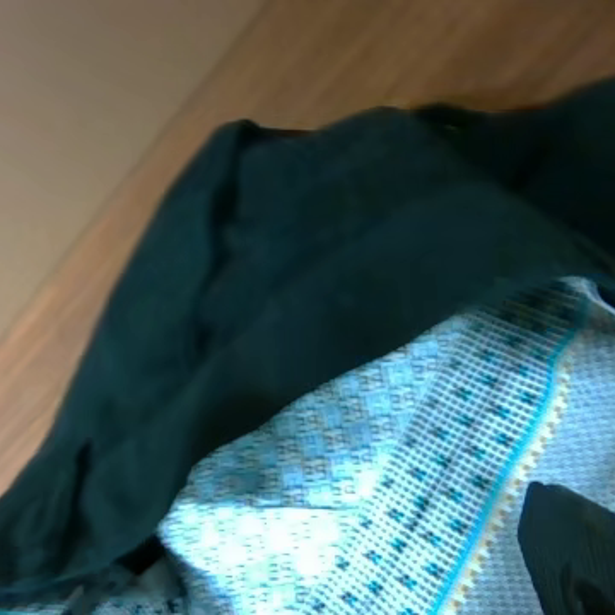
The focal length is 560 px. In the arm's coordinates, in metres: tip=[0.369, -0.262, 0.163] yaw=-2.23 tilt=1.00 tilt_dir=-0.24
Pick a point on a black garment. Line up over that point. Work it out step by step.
Black garment: pixel (400, 219)
Spot straight below the gripper: (361, 524)
Gap right in the image ≈ 0.026 m
Gap up in the image ≈ 0.058 m
Image right, in the arm's axes = (cos(yaw), sin(yaw)) = (cos(-2.23), sin(-2.23)) = (-0.612, -0.790)
Image up, in the arm's axes = (-sin(yaw), cos(yaw)) = (0.790, -0.612)
Move = gap right × image right + gap up × image up = 0.026 × (-0.612, -0.790) + 0.058 × (0.790, -0.612) = (0.030, -0.056) m
Target = tip + move = (0.369, -0.262) + (0.030, -0.056) = (0.399, -0.318) m
Length of the move = √(0.030² + (-0.056)²) = 0.064 m
Already lined up (within 0.02 m)? 0.064 ≥ 0.02, so no
